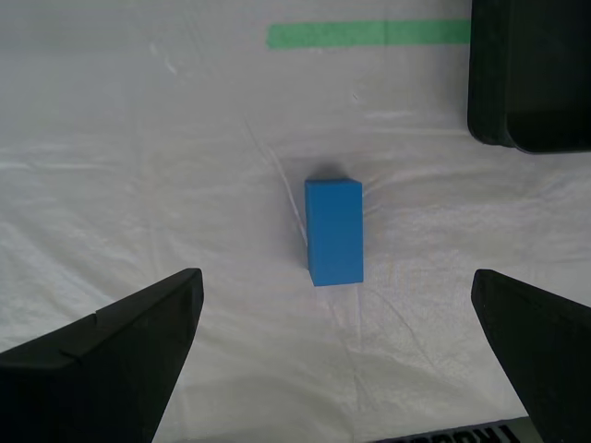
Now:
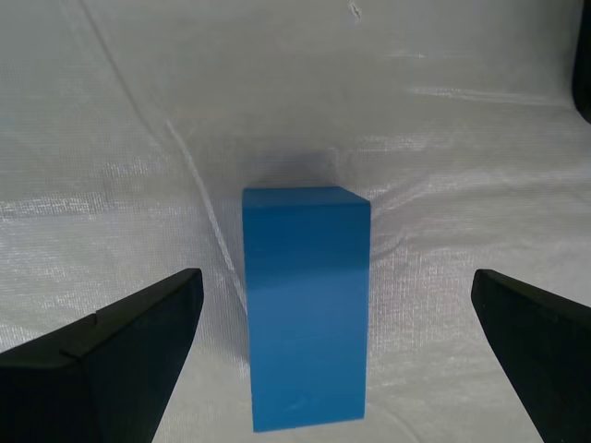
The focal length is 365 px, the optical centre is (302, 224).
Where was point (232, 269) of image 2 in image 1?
[299, 221]
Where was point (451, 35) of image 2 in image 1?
[401, 103]
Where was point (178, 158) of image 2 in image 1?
[275, 167]
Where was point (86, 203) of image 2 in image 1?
[234, 189]
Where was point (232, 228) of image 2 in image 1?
[298, 199]
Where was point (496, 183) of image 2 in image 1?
[430, 174]
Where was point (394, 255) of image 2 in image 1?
[378, 212]
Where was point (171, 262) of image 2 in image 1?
[270, 216]
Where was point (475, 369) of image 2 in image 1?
[426, 275]
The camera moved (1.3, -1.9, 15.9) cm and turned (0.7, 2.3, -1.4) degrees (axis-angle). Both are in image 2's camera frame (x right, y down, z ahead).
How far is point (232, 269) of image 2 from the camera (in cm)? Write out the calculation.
Match in image 1: (299, 221)
Lens distortion: small
Corrected for the turn = (299, 221) rotated by (-0.7, -2.3, 1.4) degrees = (284, 225)
Shift in x = 284 - 232 = 52 px
Pixels from centre = 284 - 302 = -18 px
Depth = (focal length * move right - pixels from centre * move ahead) / shift = (365 * 1.3 - (-18) * 15.9) / 52 = (474.5 - (-286.2)) / 52 = 760.7 / 52 = 14.6 cm
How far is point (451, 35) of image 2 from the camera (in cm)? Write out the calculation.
Match in image 1: (401, 103)
Lens distortion: small
Corrected for the turn = (401, 103) rotated by (-0.7, -2.3, 1.4) degrees = (388, 111)
Shift in y = 111 - 35 = 76 px
Pixels from centre = 111 - 224 = -113 px
Depth = (focal length * move down - pixels from centre * move ahead) / shift = (365 * (-1.9) - (-113) * 15.9) / 76 = (-693.5 - (-1796.7)) / 76 = 1103.2 / 76 = 14.5 cm
